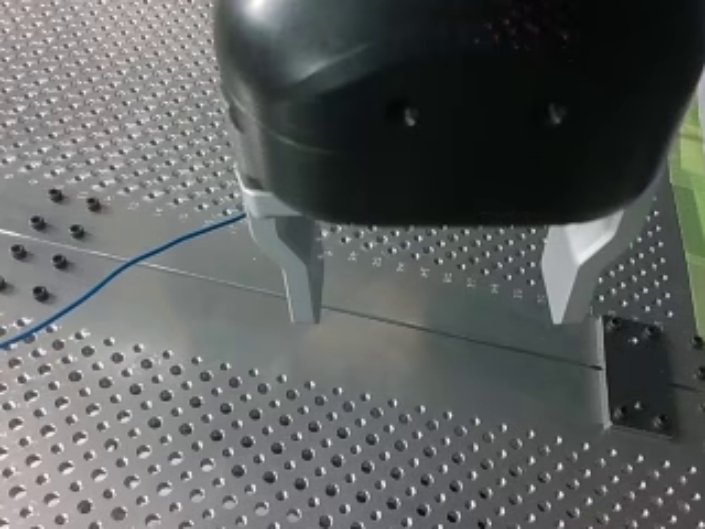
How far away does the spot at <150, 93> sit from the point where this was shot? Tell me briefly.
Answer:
Approximately 0.634 m.
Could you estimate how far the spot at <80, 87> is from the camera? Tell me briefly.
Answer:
0.625 m.
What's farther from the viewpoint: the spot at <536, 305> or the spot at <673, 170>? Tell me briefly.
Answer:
The spot at <673, 170> is further away.
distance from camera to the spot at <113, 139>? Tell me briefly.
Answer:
0.589 m.
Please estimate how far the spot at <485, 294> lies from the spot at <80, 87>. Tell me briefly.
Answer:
~0.407 m
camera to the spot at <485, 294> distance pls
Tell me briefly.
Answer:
Around 0.539 m.
